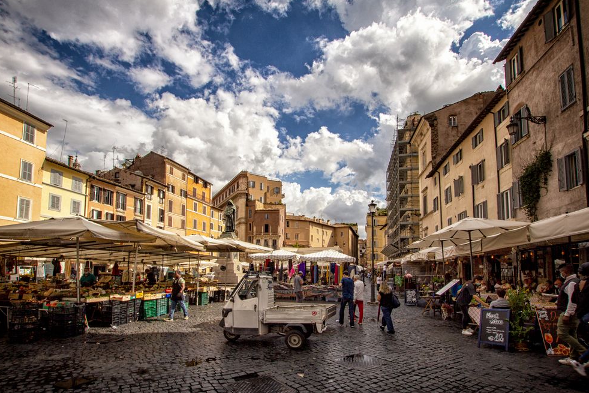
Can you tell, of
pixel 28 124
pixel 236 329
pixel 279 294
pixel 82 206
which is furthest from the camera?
pixel 82 206

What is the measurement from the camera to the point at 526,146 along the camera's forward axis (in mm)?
16914

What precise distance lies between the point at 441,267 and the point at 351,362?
88.9 ft

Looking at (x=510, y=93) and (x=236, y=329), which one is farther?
(x=510, y=93)

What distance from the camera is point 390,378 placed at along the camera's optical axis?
6937mm

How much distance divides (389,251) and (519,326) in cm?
5296

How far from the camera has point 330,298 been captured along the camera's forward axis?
23.6 meters

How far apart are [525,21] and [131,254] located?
69.9 ft

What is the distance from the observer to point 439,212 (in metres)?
33.0

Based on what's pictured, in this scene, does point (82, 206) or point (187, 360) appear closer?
point (187, 360)

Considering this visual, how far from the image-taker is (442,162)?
32590mm

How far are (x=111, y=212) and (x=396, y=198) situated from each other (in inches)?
1434

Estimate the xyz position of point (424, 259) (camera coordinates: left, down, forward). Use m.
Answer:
(-8.18, 3.97, 24.69)

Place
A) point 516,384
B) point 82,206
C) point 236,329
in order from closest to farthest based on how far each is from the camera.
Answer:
point 516,384, point 236,329, point 82,206

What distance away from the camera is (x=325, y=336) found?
11.0 meters

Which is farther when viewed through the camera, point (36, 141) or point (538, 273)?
point (36, 141)

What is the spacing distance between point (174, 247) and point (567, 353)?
13320mm

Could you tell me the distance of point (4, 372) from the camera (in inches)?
272

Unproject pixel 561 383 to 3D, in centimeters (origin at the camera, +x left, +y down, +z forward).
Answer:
(-435, 304, 639)

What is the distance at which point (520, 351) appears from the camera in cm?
871

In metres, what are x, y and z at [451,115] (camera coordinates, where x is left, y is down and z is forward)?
(-14.53, -7.50, 36.27)

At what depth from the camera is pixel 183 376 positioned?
6891 mm

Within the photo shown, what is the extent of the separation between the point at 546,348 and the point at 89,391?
8.87 m
